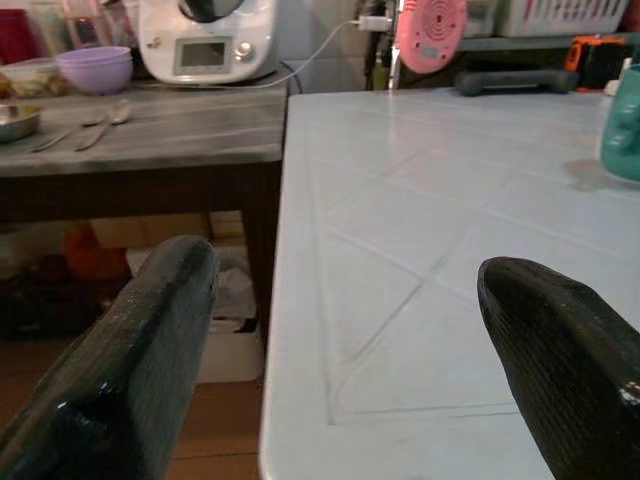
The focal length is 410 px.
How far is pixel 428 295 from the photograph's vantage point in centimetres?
24.0

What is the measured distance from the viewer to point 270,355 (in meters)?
0.205

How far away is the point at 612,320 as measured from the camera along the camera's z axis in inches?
2.66

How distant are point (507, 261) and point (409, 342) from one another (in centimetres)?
12.0

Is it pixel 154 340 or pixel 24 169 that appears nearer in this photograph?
pixel 154 340

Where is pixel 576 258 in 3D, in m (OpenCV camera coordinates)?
(0.169, 0.014, 0.271)

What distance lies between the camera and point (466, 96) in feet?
2.358

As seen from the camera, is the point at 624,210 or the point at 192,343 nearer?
the point at 192,343

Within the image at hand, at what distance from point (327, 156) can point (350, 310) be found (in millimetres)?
276

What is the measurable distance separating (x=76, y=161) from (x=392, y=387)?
0.494m

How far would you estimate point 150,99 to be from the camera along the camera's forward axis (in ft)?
2.589

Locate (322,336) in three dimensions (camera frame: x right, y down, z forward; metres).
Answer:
(-0.001, 0.052, 0.212)

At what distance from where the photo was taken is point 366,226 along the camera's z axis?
319mm

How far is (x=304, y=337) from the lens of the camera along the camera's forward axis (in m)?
0.212

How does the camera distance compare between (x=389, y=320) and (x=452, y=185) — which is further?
(x=452, y=185)

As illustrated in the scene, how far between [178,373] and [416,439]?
119 millimetres

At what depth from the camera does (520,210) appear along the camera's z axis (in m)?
0.333

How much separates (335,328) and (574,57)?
2.532 feet

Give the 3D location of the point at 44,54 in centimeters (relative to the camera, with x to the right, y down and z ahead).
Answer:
(-71.7, -46.7, 103.8)

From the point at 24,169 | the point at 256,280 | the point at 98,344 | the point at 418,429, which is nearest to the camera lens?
the point at 98,344

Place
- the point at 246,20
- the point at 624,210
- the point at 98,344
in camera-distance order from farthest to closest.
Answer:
1. the point at 246,20
2. the point at 624,210
3. the point at 98,344

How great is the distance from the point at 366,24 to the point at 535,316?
88.4 centimetres

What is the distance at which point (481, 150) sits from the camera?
465 mm
